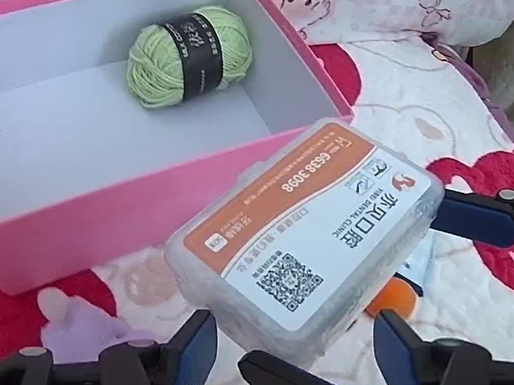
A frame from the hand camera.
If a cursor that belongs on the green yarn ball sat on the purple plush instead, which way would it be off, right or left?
Left.
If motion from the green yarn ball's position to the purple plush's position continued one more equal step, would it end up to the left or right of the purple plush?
Left.
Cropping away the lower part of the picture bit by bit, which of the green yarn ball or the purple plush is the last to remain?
The green yarn ball.
